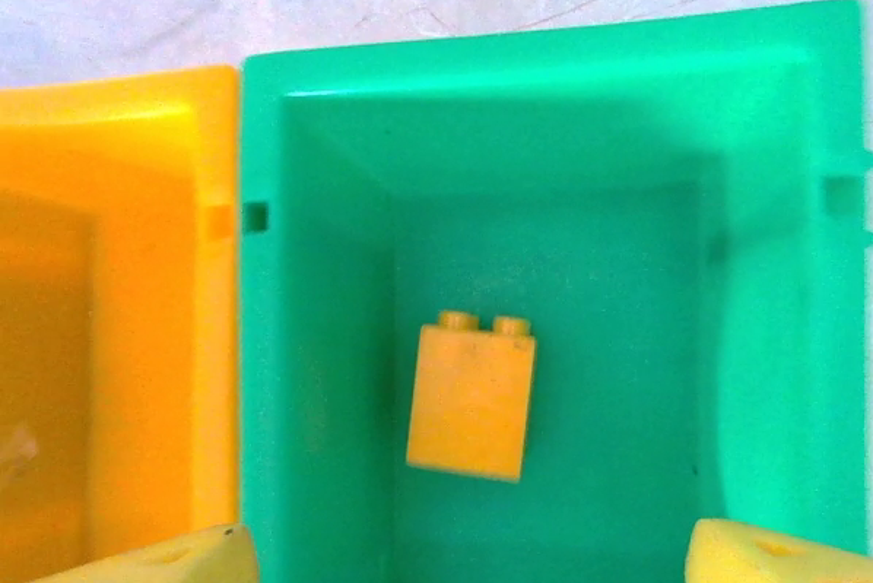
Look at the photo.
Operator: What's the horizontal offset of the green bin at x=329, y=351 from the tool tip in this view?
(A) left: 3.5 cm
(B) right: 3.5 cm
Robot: (A) left: 3.5 cm
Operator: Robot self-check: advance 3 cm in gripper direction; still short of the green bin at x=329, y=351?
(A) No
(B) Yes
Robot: (B) Yes
